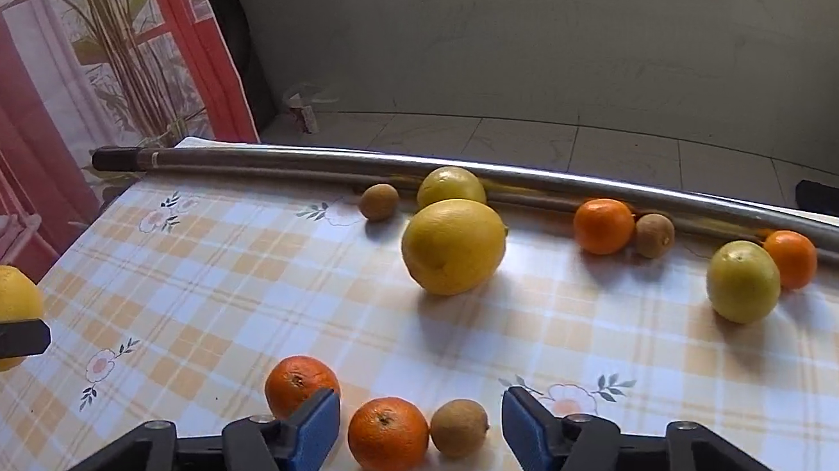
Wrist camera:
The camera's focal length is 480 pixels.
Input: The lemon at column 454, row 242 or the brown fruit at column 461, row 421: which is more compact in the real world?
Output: brown fruit
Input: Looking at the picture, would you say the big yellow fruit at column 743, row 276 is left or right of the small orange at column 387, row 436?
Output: right
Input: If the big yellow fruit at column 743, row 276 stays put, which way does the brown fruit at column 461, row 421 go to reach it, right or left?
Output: right
